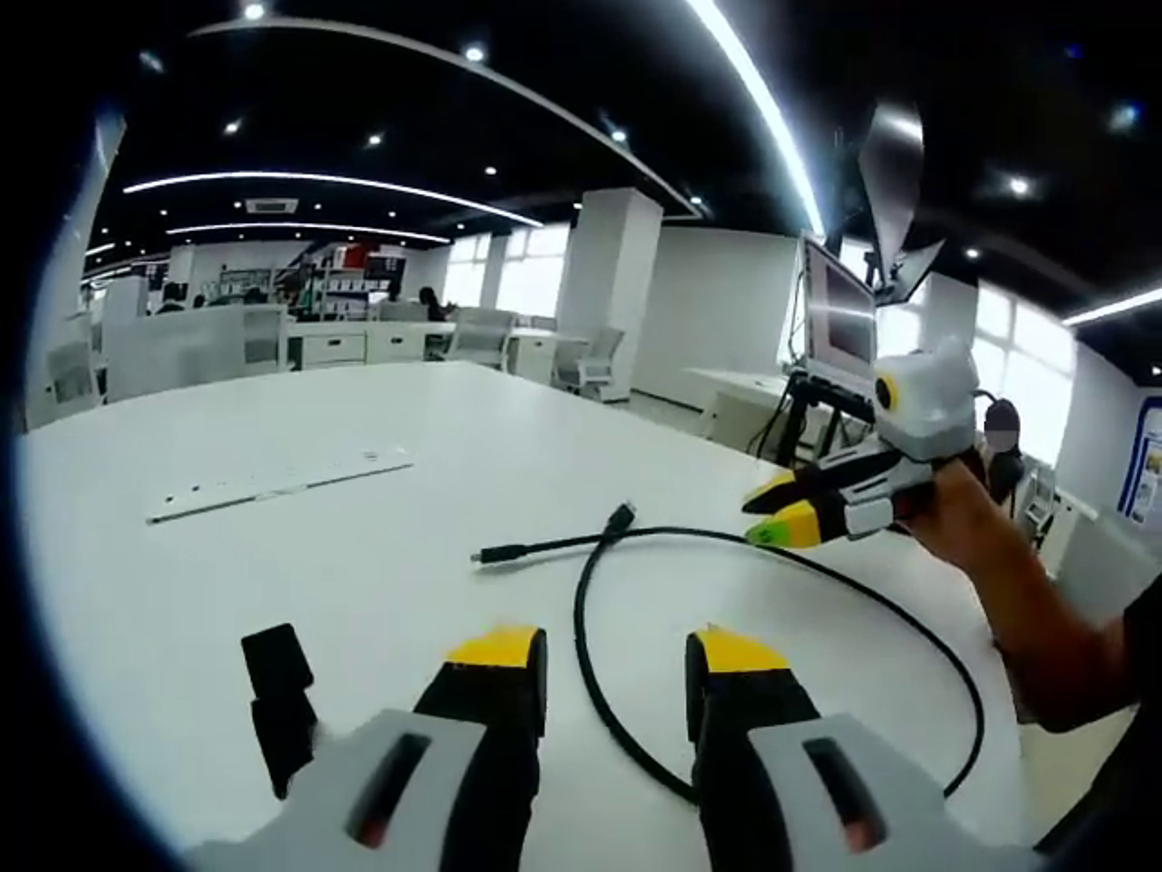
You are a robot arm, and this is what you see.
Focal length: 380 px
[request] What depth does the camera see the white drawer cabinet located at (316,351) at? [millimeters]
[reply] 1569 mm.
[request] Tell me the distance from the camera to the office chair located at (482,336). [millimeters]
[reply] 2333 mm.
